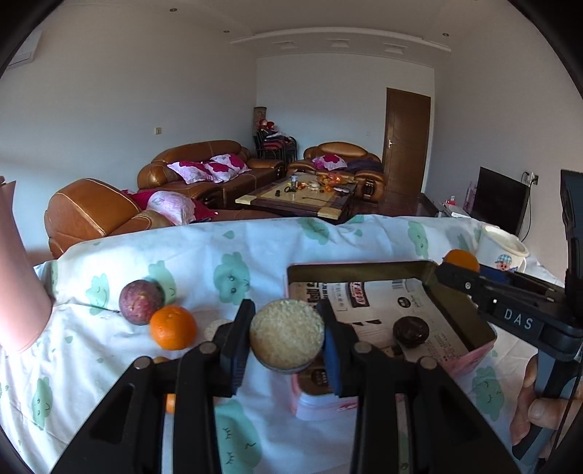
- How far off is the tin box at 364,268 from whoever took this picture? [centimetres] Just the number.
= 25.2
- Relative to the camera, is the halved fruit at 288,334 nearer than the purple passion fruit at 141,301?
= yes
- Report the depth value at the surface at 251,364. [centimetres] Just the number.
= 17.7
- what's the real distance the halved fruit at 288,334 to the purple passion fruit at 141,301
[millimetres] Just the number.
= 173
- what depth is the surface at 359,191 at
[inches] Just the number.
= 123.7
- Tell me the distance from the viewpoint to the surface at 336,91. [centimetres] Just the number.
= 340.1
